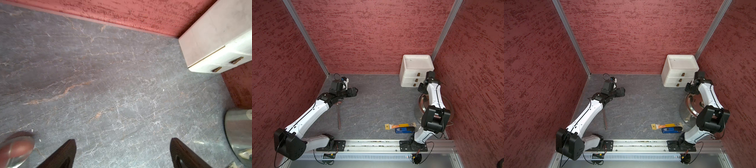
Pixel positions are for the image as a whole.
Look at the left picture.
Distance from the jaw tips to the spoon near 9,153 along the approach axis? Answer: About 56 millimetres
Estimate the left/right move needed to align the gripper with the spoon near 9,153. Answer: Left by 225 millimetres
